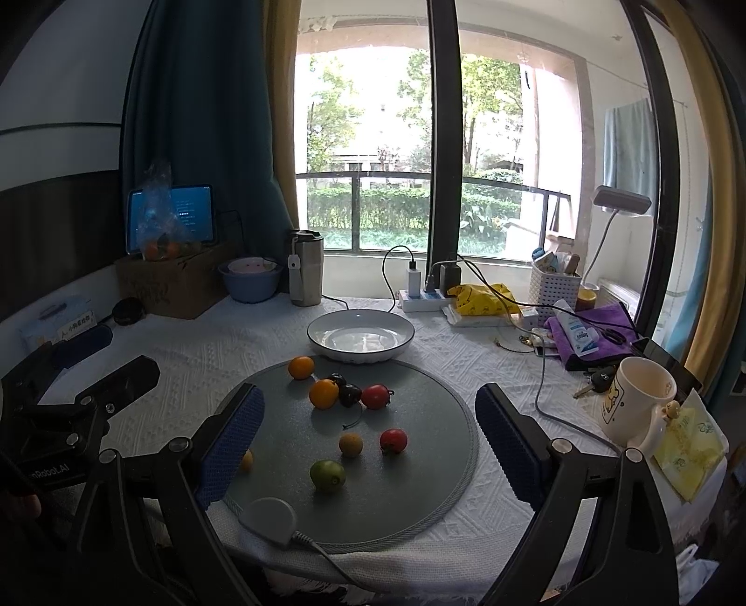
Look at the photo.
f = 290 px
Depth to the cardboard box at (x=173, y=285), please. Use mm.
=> The camera is 510 millimeters from the cardboard box at (x=173, y=285).
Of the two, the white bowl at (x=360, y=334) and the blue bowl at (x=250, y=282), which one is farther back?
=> The blue bowl, it's more distant.
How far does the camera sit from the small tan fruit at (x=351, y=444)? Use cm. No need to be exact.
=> About 26 centimeters from the camera.
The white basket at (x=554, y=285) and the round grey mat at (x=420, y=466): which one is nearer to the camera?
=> The round grey mat is the nearer one.
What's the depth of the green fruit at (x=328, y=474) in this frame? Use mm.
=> Around 215 millimeters.
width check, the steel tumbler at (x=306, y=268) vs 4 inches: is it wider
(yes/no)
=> No
